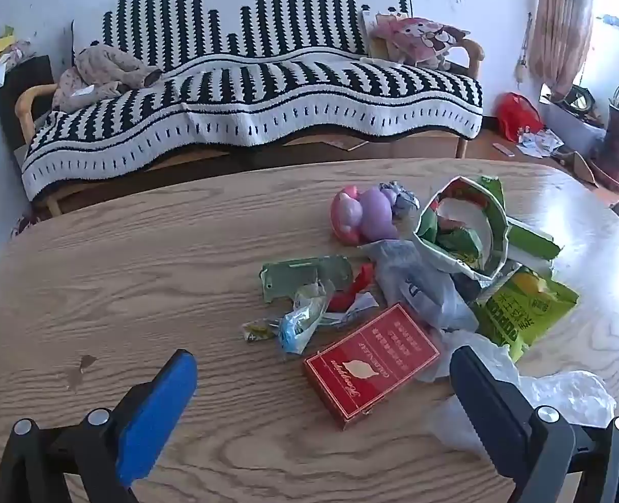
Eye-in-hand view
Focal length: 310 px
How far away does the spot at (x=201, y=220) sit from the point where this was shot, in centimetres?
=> approx. 36.5 centimetres
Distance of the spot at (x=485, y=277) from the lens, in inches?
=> approx. 8.0 inches
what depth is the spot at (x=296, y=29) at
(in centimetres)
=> approx. 110.5 centimetres
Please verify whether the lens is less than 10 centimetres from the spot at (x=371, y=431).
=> no
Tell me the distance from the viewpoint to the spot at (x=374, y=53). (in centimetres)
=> approx. 117.4 centimetres
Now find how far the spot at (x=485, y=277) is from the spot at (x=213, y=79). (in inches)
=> approx. 37.2 inches
